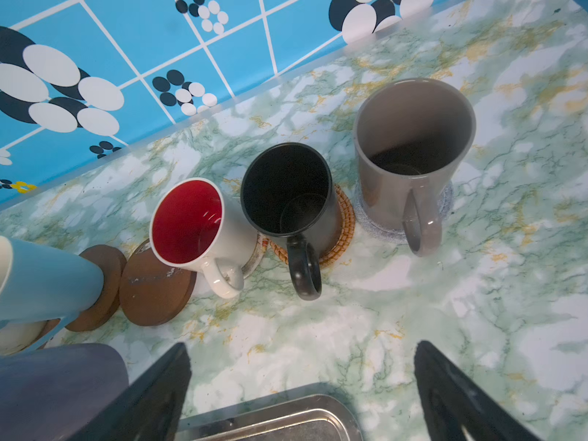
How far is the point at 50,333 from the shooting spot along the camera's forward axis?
0.304 metres

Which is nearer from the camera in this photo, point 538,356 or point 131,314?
point 538,356

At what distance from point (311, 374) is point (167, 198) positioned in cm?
22.4

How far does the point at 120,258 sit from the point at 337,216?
12.35 inches

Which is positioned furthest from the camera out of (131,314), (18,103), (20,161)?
(20,161)

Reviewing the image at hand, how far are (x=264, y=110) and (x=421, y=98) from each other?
0.801 feet

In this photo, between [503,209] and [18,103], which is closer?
[503,209]

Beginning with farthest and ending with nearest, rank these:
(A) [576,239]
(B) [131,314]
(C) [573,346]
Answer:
1. (B) [131,314]
2. (A) [576,239]
3. (C) [573,346]

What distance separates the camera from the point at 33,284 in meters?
0.265

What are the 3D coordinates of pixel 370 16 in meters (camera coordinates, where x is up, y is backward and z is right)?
(0.296, -0.369, 0.118)

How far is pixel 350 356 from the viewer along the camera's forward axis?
24.5cm

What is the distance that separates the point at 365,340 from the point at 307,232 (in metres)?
0.129

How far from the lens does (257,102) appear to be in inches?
15.13

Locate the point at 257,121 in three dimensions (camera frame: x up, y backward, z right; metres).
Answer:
(0.141, -0.372, -0.053)

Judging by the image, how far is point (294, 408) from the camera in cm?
23.6

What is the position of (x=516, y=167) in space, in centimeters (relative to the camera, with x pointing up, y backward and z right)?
(5.3, -25.2, 23.5)

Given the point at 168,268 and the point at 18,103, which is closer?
the point at 168,268

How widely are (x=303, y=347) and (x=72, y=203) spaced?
1.486 ft

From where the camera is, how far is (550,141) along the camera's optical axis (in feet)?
0.820

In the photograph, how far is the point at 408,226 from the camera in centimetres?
21.5

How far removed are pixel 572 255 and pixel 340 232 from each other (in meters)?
0.209

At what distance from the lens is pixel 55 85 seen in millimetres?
362

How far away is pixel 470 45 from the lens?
0.311 metres
